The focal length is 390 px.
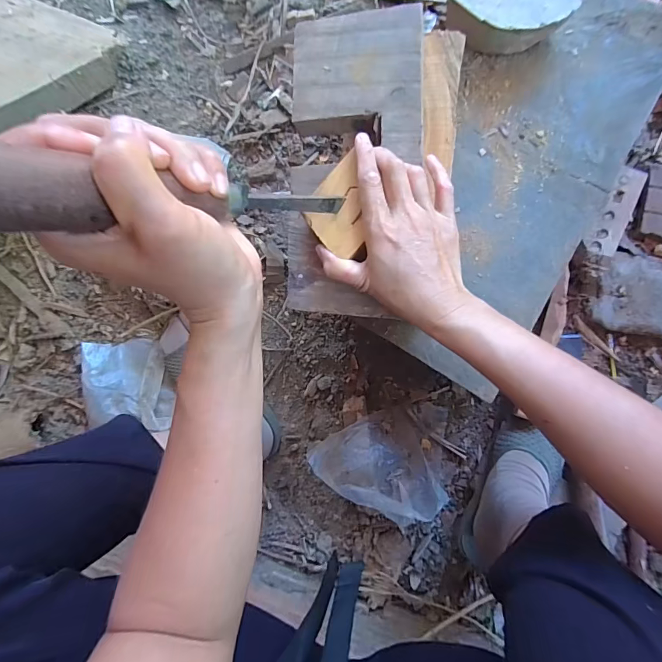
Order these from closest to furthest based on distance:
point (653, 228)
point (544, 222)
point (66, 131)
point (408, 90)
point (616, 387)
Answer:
1. point (66, 131)
2. point (616, 387)
3. point (408, 90)
4. point (544, 222)
5. point (653, 228)

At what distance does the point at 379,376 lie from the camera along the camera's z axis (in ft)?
1.826

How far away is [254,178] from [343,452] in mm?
414

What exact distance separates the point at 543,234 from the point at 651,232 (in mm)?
185

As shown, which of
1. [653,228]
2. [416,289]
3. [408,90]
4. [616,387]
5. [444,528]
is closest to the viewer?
[616,387]

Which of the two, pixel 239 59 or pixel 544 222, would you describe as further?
pixel 239 59

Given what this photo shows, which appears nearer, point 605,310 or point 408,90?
point 408,90

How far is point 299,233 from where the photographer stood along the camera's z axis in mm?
372

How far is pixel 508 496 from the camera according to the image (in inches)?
16.53

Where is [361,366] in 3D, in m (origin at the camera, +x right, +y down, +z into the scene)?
(0.046, 0.045, 0.563)

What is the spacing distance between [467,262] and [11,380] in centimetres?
71.5

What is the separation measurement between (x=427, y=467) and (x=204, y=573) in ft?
1.128

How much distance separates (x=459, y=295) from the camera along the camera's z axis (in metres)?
0.302

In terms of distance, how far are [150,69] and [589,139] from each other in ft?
2.096

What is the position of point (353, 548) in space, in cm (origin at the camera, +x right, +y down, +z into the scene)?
(3.6, 28.9, 56.9)

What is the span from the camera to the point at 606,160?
0.367 m

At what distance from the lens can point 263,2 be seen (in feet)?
1.811

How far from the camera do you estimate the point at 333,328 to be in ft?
1.905

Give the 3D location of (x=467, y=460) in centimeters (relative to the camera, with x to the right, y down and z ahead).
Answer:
(18.4, 16.8, 52.8)

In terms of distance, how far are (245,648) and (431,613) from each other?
0.295 meters

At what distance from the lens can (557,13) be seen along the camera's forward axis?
33.2 centimetres

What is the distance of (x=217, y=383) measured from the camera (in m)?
0.227

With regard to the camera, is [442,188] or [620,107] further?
[620,107]
